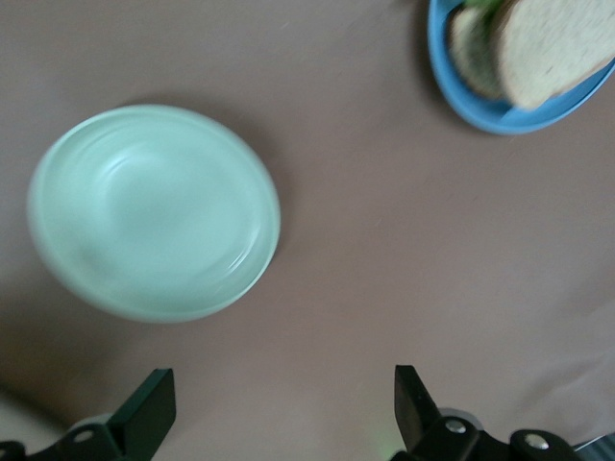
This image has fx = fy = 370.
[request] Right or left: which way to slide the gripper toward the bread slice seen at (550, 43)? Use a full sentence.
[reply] The lateral correction needed for the bread slice seen at (550, 43) is to the right.
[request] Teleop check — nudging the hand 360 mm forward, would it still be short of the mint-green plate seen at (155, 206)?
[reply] No.
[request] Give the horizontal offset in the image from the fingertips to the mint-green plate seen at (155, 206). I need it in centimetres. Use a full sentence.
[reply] The lateral move that lines the hand up with the mint-green plate seen at (155, 206) is 12.9 cm left.
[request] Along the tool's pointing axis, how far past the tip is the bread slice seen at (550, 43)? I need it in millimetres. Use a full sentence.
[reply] The forward distance from the fingertips along the gripper's axis to the bread slice seen at (550, 43) is 150 mm.
